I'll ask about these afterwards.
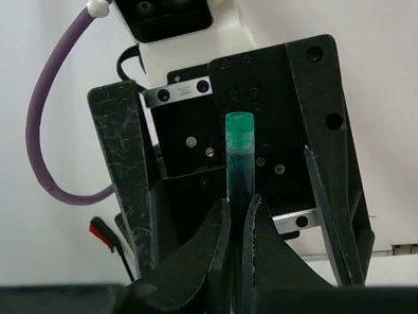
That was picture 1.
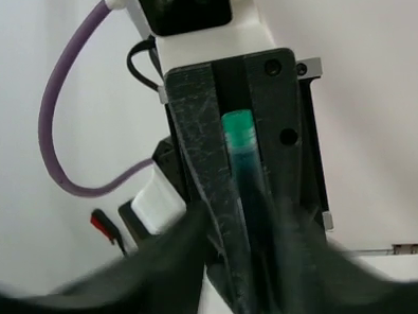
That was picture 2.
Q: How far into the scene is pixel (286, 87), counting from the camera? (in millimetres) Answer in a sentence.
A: Its depth is about 175 millimeters.
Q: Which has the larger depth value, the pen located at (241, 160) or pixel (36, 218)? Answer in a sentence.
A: Pixel (36, 218) is further away.
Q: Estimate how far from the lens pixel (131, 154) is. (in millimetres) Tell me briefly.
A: 998 millimeters.
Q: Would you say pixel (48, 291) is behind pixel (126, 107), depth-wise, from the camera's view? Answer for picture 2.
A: Yes
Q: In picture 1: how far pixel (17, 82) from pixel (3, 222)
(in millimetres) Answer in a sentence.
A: My estimate is 619 millimeters.
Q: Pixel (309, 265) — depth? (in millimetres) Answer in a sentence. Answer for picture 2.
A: It's 83 millimeters away.
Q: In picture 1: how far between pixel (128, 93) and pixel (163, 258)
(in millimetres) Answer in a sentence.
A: It comes to 74 millimeters.
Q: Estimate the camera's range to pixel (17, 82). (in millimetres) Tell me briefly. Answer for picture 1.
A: 1076 millimeters.
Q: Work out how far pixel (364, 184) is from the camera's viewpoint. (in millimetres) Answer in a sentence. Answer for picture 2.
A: It's roughly 657 millimeters from the lens.
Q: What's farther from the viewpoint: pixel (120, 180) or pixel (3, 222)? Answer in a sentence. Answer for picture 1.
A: The more distant is pixel (3, 222).
